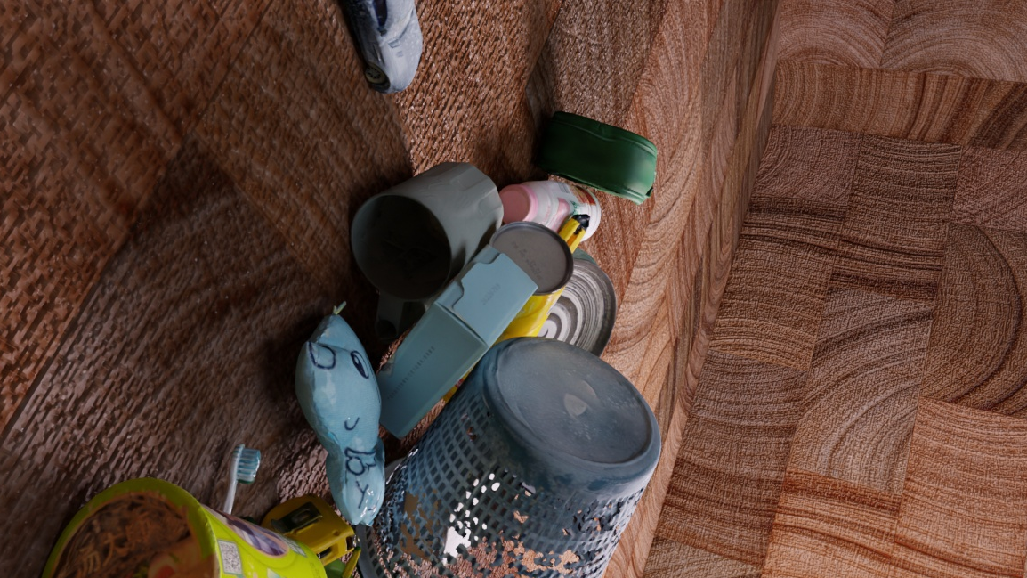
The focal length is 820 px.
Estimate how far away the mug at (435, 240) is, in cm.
63.8
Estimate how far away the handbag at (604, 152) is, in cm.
92.5
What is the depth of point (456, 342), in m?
0.60
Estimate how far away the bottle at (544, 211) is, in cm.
88.6
